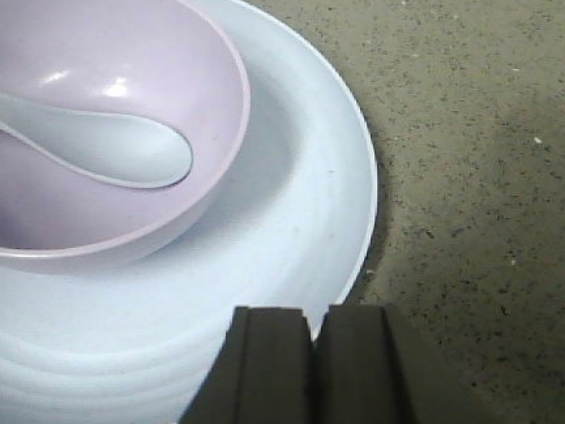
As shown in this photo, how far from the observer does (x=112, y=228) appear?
273 millimetres

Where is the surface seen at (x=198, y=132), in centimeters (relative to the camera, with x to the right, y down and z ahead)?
(-3.7, -3.6, 28.8)

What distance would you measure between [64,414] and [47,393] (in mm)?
12

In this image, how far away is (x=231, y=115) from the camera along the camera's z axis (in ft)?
0.85

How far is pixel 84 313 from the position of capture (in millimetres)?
256

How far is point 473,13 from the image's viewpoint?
1.233ft

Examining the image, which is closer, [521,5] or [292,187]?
[292,187]

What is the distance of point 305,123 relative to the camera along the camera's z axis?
0.30 m

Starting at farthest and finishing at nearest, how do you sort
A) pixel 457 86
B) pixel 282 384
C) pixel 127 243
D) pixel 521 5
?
1. pixel 521 5
2. pixel 457 86
3. pixel 127 243
4. pixel 282 384

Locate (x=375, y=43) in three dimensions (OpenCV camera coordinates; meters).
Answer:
(0.052, -0.094, 0.355)

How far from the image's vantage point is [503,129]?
1.087 feet

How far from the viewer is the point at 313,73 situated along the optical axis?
305 mm

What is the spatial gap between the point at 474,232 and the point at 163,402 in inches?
6.15

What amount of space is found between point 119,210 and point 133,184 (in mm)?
13

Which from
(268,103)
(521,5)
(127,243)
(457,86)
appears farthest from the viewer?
(521,5)

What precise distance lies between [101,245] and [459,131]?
197 mm

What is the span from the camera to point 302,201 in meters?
0.29

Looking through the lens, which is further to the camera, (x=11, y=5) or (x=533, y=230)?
(x=533, y=230)

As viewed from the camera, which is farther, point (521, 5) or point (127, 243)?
point (521, 5)

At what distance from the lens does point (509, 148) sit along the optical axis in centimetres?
32.5

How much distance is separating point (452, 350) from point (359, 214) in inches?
2.66

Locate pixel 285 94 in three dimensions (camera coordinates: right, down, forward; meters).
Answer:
(0.001, -0.057, 0.310)

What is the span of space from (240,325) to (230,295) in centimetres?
16.2
